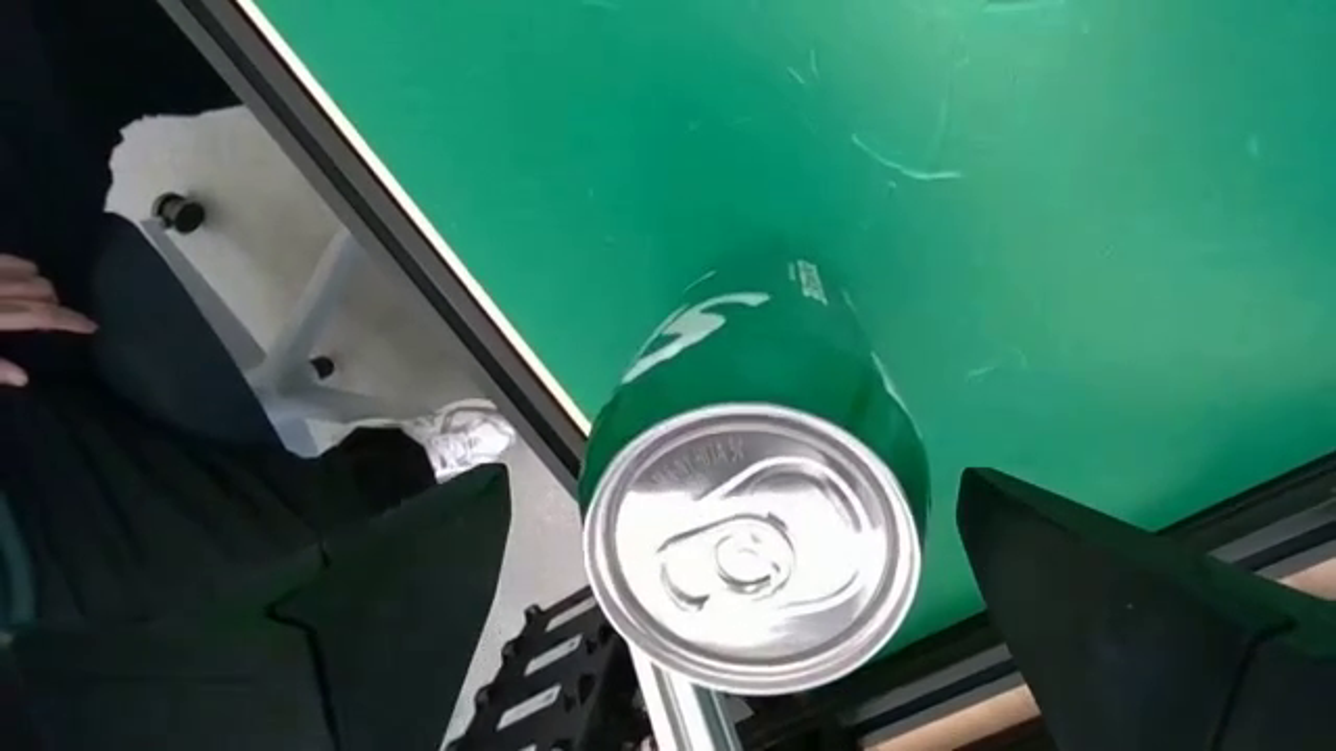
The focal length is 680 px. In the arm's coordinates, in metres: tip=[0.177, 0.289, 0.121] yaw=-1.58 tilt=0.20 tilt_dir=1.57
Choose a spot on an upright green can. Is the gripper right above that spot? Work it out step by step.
Upright green can: pixel (762, 470)
Spot straight below the gripper: (740, 494)
Gap right in the image ≈ 0.004 m
Gap up in the image ≈ 0.006 m
Image right, in the arm's axes = (cos(yaw), sin(yaw)) = (cos(-1.58), sin(-1.58)) = (-0.009, -1.000)
Image up, in the arm's axes = (-sin(yaw), cos(yaw)) = (1.000, -0.009)
Move = gap right × image right + gap up × image up = 0.004 × (-0.009, -1.000) + 0.006 × (1.000, -0.009) = (0.006, -0.004) m
New position = tip + move = (0.177, 0.289) + (0.006, -0.004) = (0.183, 0.285) m
Distance to move = √(0.006² + (-0.004)²) = 0.007 m
Lined up (within 0.02 m)? 0.007 < 0.02, so yes
